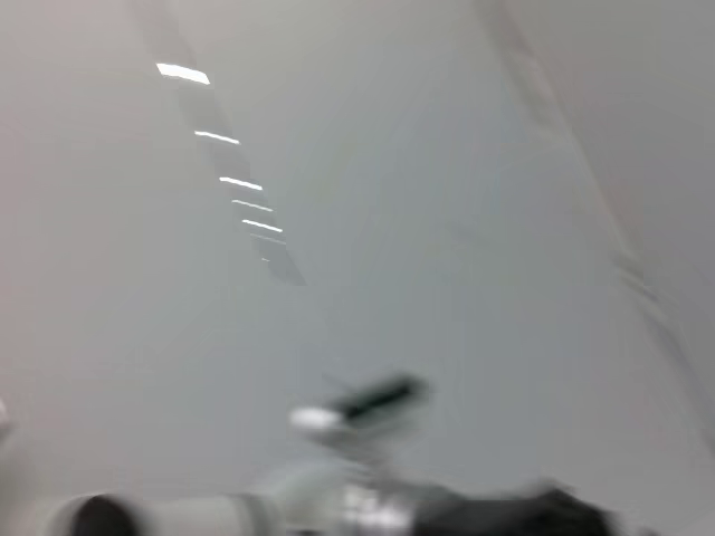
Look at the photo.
Depth to the point at x=136, y=227, please. Round it.
About 83 centimetres.
Distance of the point at x=366, y=379 from the lens? Round it.
About 85 centimetres.
What is the distance between the camera and the point at x=565, y=70? Round it.
About 82 centimetres.
